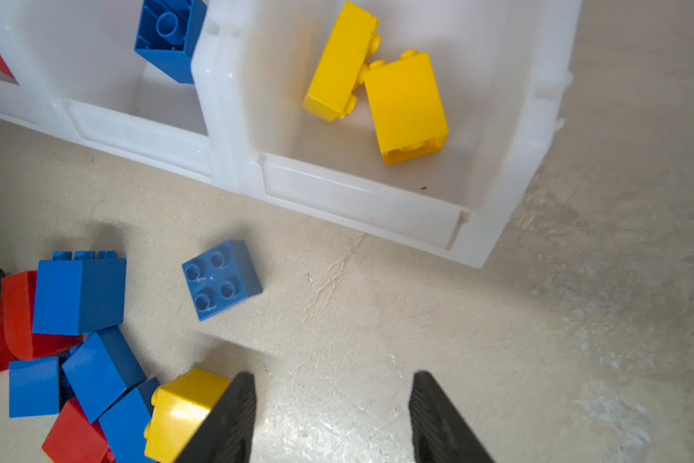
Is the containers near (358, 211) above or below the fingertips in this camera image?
Above.
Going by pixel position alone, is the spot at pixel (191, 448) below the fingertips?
Yes.
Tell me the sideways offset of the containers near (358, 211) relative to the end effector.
Right by 1.3 cm.
